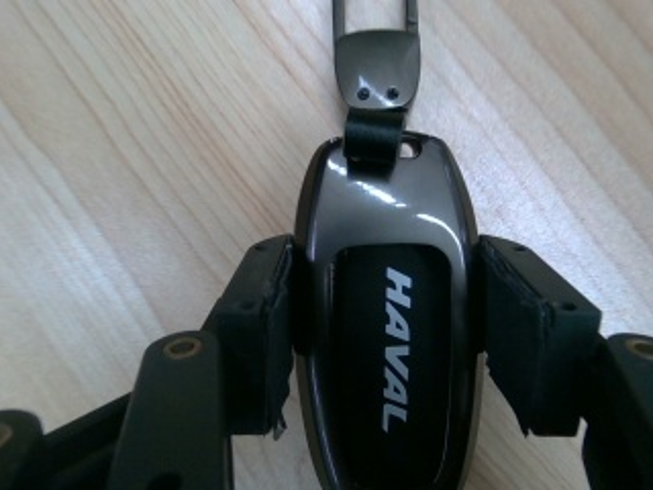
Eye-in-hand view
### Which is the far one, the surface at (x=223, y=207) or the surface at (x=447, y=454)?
surface at (x=223, y=207)

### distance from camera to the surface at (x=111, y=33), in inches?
4.9

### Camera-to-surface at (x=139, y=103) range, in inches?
4.9

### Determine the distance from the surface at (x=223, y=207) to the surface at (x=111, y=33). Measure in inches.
2.3

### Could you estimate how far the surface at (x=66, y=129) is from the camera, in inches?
4.9

